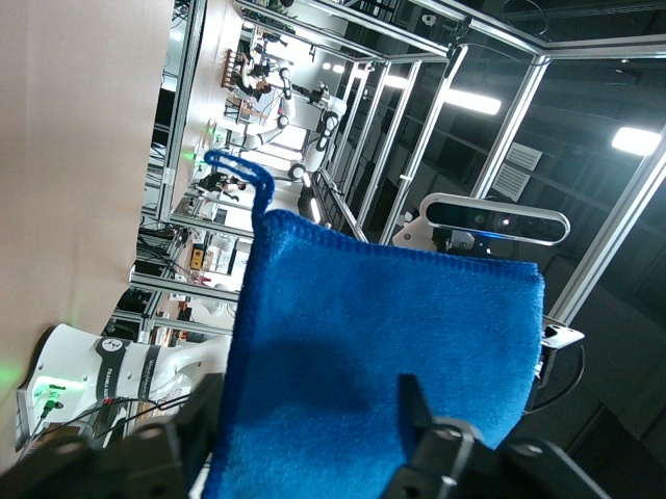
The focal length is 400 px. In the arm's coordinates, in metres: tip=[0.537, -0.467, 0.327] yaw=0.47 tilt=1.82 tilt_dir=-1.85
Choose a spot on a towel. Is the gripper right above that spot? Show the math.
Towel: at (340, 314)
Spot straight below the gripper: left of the picture
Error right in the picture: about 0.037 m
Error up in the picture: about -0.021 m
Picture right, in the arm's axes = (cos(yaw), sin(yaw)) = (cos(0.47), sin(0.47)) = (0.892, 0.453)
Picture up, in the arm's axes = (-sin(yaw), cos(yaw)) = (-0.453, 0.892)
Move = error right * picture right + error up * picture up = 0.037 * (0.892, 0.453) + (-0.021) * (-0.453, 0.892) = (0.043, -0.002) m
Goal = tip + move = (0.537, -0.467) + (0.043, -0.002) = (0.580, -0.469) m
Length of the move = sqrt(0.043^2 + (-0.002)^2) = 0.043 m
Lined up (within 0.02 m)? 0.043 >= 0.02, so no
